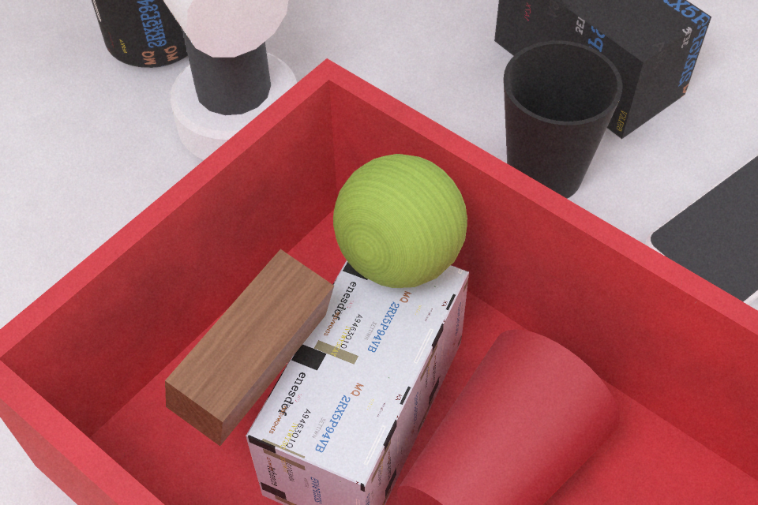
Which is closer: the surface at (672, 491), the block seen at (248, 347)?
The block seen at (248, 347)

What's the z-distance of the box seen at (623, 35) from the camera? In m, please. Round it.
0.65m

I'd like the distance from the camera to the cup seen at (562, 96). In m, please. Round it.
0.66m

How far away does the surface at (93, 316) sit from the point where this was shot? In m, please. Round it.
0.51m

